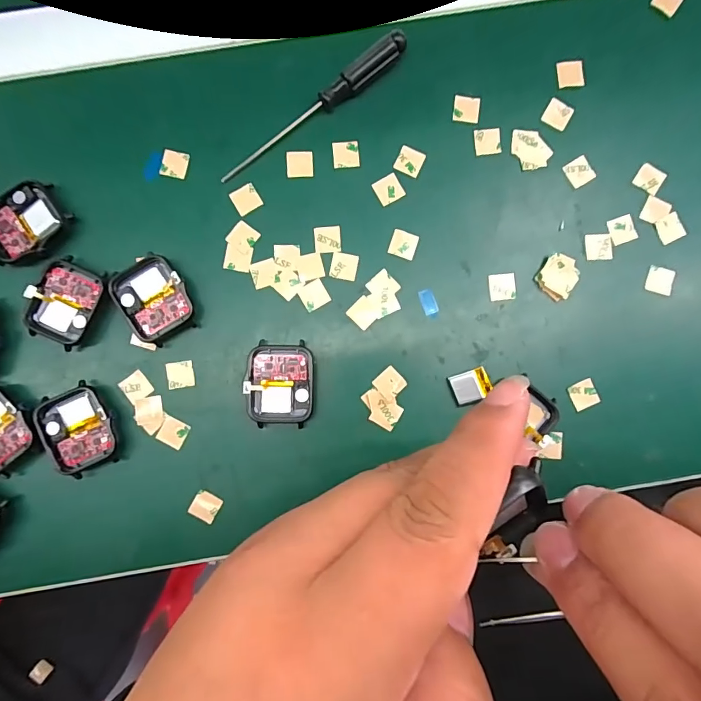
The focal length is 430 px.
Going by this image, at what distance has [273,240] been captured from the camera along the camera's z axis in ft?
0.830

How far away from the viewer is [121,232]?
25.3cm

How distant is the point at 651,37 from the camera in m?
0.262

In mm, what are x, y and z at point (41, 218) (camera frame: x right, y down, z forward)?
(-180, -77, 249)

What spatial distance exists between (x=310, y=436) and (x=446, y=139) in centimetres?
19.5

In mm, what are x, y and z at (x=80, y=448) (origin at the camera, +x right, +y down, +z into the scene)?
(-151, 55, 239)

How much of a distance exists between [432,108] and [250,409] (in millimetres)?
208

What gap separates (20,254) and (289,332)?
0.159 meters

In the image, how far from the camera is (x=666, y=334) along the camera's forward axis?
0.842 ft

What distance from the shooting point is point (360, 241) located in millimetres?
254

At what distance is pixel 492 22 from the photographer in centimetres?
25.8

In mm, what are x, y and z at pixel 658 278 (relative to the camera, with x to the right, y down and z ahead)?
(183, -43, 254)

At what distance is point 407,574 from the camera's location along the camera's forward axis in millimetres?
88

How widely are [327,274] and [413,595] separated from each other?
0.632 feet

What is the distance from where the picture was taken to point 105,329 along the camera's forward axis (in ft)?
0.812

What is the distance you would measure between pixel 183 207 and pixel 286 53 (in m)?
0.108

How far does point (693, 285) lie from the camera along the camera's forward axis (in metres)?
0.256

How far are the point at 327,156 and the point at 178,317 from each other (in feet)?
0.424
